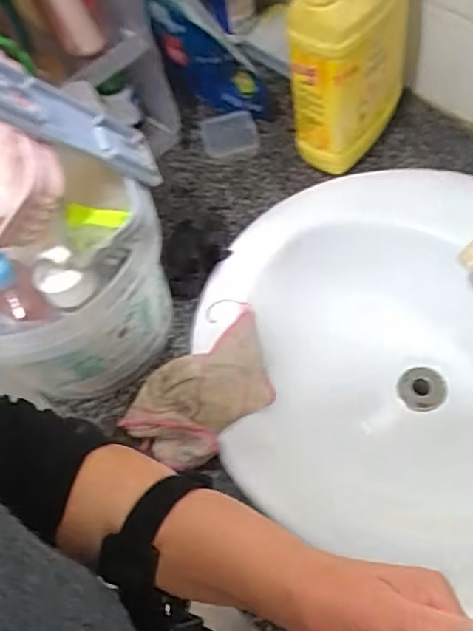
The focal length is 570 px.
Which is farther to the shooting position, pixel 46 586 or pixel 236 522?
pixel 236 522

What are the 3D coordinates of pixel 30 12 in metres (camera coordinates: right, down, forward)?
(-0.217, -0.322, 0.697)

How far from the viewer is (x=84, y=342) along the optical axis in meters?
0.502

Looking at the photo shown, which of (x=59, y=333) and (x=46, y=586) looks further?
(x=59, y=333)

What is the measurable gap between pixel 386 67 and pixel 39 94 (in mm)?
364

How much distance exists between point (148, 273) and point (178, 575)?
29.2 centimetres

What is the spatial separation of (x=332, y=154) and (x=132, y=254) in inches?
11.70

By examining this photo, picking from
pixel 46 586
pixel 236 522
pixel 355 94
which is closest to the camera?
pixel 46 586

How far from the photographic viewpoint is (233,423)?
545 mm

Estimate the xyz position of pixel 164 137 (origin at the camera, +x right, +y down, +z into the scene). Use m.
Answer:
(-0.091, -0.233, 0.811)

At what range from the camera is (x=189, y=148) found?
780 mm

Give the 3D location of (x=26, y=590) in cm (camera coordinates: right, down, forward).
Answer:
(-8.5, 11.2, 22.8)

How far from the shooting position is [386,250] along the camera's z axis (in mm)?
639

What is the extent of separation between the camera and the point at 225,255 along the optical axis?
650mm

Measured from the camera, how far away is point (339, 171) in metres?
0.698

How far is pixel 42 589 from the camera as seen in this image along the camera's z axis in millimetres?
238

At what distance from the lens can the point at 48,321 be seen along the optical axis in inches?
19.82

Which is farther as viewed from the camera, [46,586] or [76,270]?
[76,270]

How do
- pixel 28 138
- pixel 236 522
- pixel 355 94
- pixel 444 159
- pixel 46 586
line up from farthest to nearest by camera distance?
pixel 444 159 → pixel 355 94 → pixel 28 138 → pixel 236 522 → pixel 46 586

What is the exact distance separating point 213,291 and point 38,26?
34.8cm

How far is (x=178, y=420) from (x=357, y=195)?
13.50 inches

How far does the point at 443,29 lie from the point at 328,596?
65.6 centimetres

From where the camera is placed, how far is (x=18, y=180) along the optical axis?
0.411m
